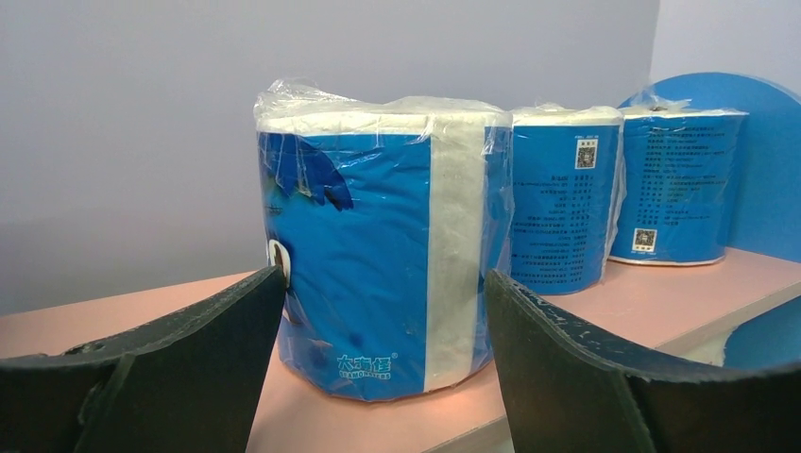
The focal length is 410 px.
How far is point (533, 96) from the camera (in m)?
0.455
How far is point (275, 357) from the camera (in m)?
0.183
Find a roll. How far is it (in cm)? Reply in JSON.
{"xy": [679, 141], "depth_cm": 25.5}
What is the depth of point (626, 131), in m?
0.268
